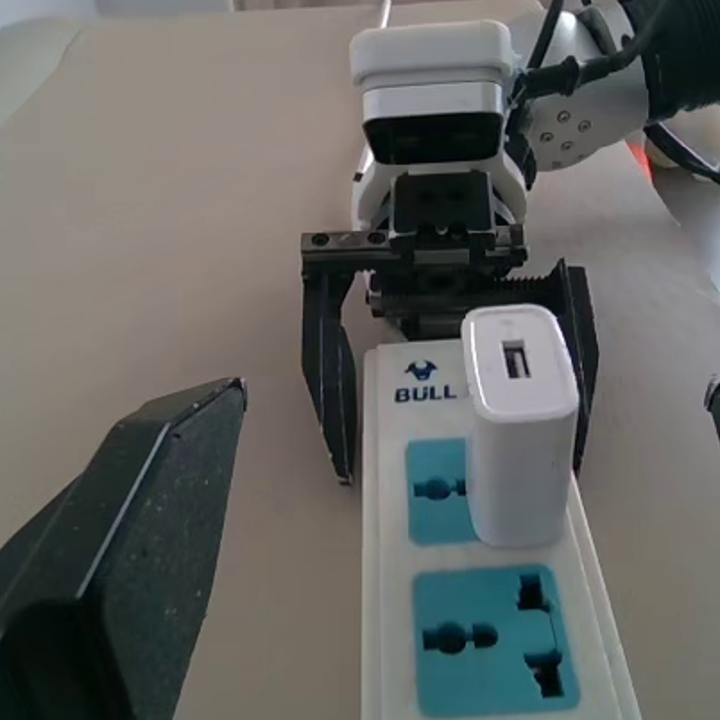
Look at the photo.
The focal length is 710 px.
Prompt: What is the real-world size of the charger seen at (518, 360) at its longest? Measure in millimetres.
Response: My estimate is 61 millimetres.

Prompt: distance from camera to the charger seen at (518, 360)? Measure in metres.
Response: The charger seen at (518, 360) sits about 0.167 metres away.

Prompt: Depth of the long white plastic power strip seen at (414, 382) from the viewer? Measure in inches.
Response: The long white plastic power strip seen at (414, 382) sits about 9.0 inches away.

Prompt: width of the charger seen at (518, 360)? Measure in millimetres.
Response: Around 23 millimetres across.

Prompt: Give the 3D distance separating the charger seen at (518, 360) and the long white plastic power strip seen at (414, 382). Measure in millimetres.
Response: Just about 67 millimetres.

